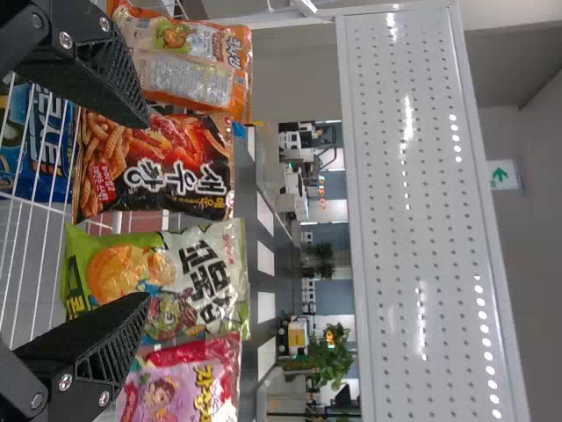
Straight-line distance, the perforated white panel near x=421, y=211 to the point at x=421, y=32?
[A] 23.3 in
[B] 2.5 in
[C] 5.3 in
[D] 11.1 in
D
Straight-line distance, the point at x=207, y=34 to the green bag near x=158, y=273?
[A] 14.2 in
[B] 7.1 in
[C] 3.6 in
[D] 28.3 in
A
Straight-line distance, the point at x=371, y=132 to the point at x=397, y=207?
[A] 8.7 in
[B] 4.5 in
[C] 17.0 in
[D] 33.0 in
B
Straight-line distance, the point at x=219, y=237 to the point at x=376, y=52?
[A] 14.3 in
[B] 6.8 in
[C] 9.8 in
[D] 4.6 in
A
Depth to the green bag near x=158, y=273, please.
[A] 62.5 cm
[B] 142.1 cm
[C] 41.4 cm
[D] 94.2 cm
C
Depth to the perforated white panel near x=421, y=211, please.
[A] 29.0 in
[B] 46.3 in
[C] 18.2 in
C
